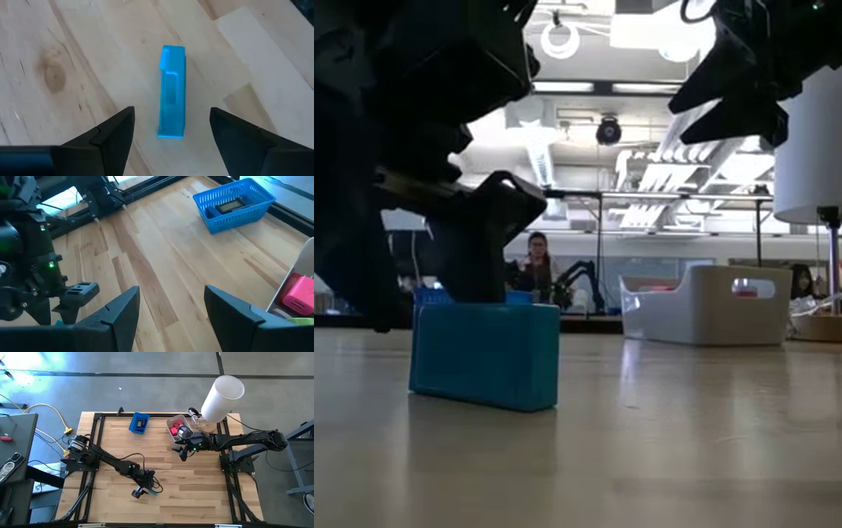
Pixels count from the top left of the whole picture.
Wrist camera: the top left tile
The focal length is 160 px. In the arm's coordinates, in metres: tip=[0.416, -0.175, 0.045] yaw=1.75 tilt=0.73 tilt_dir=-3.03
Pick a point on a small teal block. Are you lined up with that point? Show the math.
Small teal block: at (171, 93)
Going straight down, the gripper lands at: (172, 116)
Error right in the image: about -0.002 m
Error up in the image: about 0.014 m
Image right, in the arm's axes = (cos(yaw), sin(yaw)) = (cos(1.75), sin(1.75)) = (-0.178, 0.984)
Image up, in the arm's axes = (-sin(yaw), cos(yaw)) = (-0.984, -0.178)
Move = error right * image right + error up * image up = -0.002 * (-0.178, 0.984) + 0.014 * (-0.984, -0.178) = (-0.013, -0.004) m
Target = tip + move = (0.416, -0.175) + (-0.013, -0.004) = (0.403, -0.179) m
Distance to move = sqrt((-0.013)^2 + (-0.004)^2) = 0.014 m
Lined up (within 0.02 m)? 0.014 < 0.02, so yes
